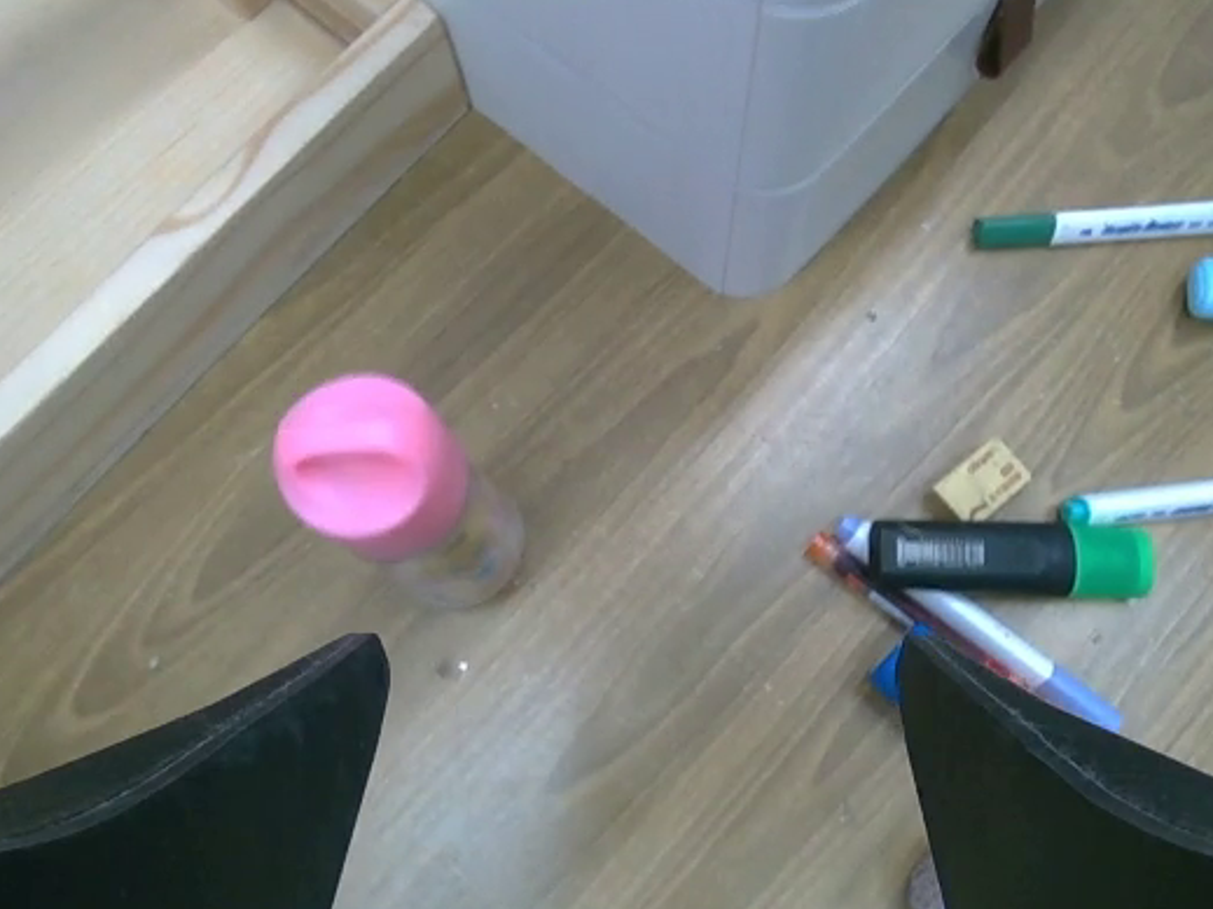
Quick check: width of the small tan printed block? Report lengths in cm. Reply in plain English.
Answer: The small tan printed block has a width of 2.1 centimeters.
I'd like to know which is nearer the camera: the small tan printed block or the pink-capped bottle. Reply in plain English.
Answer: Checking the small tan printed block against the pink-capped bottle, the one with less depth is the pink-capped bottle.
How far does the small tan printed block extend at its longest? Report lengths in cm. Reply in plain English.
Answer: In real life, the small tan printed block is about 3.3 centimeters long.
